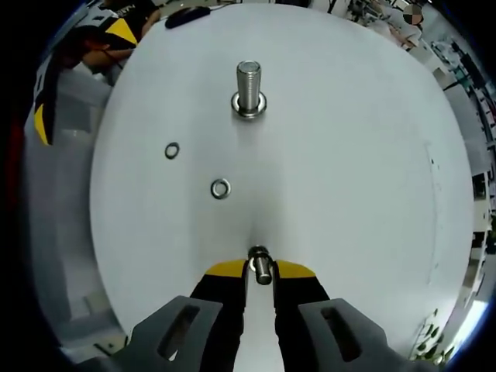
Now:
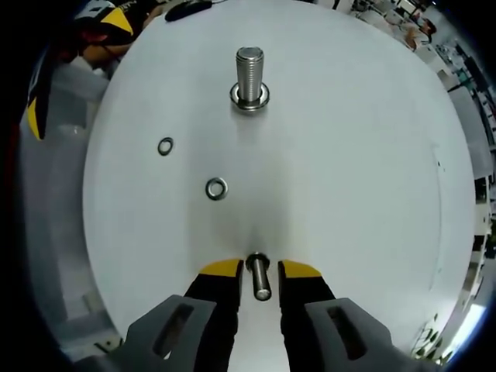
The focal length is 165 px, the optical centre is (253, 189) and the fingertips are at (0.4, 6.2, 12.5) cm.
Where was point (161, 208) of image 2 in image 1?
[168, 208]
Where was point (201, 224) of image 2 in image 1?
[206, 223]
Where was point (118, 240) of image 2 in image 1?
[125, 241]
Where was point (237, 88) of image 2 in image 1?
[237, 97]
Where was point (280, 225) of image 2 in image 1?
[278, 224]
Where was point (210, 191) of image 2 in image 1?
[214, 191]
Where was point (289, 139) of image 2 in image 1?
[285, 143]
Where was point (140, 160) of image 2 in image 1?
[147, 163]
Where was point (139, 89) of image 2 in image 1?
[141, 94]
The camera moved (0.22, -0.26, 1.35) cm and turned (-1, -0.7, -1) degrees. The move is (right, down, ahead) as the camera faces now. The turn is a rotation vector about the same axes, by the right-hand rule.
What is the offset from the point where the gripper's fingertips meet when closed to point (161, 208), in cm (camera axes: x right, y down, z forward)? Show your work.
Match in image 1: (168, 208)
Lens distortion: too large to triangulate
Depth by eye: about 13.6 cm
Right of the camera: about -8.6 cm
Down from the camera: about 1.7 cm
Offset = (right, down, depth) - fingertips = (-8.6, 1.7, 13.6) - (0.4, 6.2, 12.5) = (-9.0, -4.5, 1.1) cm
Would closing now pinch that exact spot? no
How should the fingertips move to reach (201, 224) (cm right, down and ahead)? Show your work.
Match in image 1: (206, 223)
Lens distortion: small
With the camera's turn undone = (206, 223) rotated by (1, 0.7, 1) degrees = (208, 219)
Disparity in x = 208 - 201 = 7 px, too small to triangulate
Depth by eye: about 13.6 cm
Right of the camera: about -4.6 cm
Down from the camera: about 3.0 cm
Offset = (right, down, depth) - fingertips = (-4.6, 3.0, 13.6) - (0.4, 6.2, 12.5) = (-5.0, -3.2, 1.1) cm
Would closing now pinch that exact spot? no
